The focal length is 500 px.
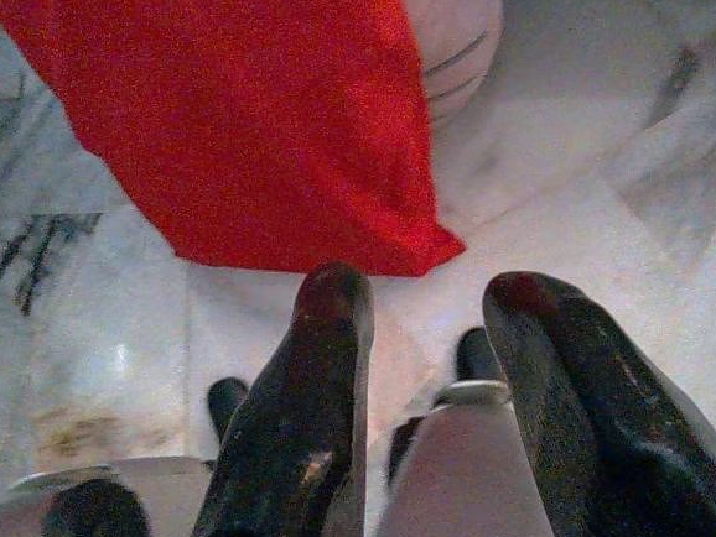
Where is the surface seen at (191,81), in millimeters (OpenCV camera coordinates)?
(-121, -136, 360)

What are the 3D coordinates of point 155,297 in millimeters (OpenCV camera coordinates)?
(-287, 41, 710)

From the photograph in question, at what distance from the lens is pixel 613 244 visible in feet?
1.90

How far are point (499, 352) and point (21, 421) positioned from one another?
34.80 inches

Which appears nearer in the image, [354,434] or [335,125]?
[354,434]

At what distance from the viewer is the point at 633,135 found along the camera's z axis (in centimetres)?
58.3

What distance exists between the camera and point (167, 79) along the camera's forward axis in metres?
0.37

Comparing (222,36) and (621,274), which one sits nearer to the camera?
(222,36)

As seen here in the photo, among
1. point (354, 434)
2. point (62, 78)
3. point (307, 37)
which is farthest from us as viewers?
point (62, 78)

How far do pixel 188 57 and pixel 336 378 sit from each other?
0.34 meters

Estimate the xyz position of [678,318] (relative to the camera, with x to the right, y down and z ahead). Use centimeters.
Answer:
(36.6, 5.7, 56.2)

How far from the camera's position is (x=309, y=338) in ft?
0.23

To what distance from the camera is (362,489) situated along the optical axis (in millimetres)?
71

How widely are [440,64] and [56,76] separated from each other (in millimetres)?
326

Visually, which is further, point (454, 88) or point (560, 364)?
point (454, 88)

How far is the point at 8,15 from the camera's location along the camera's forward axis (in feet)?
1.24

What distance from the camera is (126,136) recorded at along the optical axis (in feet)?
1.45

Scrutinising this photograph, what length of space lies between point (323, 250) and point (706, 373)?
450mm

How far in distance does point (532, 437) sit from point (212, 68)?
340mm

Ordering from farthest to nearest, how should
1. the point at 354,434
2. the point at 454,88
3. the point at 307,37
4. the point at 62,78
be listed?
1. the point at 454,88
2. the point at 62,78
3. the point at 307,37
4. the point at 354,434

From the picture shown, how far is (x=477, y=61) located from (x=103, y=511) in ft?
1.55

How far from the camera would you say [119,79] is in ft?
1.26

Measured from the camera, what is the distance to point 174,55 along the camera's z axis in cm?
34.7
